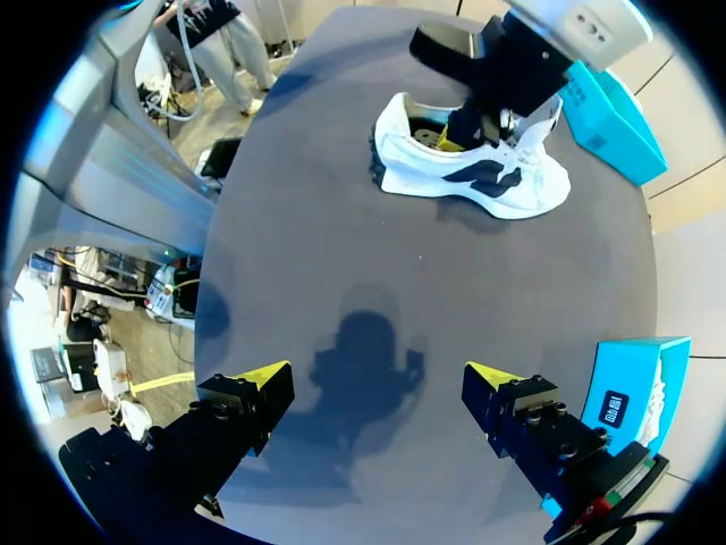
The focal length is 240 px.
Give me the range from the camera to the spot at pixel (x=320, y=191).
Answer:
0.294 m
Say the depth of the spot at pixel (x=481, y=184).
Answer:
0.247 m
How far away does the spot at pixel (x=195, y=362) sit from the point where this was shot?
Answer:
0.263 m
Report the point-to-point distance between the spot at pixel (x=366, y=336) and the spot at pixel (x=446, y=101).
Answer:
0.399 m
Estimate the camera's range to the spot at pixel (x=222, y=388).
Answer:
0.067 m
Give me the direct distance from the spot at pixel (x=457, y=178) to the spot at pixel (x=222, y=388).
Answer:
0.274 m
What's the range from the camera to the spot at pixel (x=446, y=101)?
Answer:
0.318 m
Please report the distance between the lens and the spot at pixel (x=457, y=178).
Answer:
0.242 m
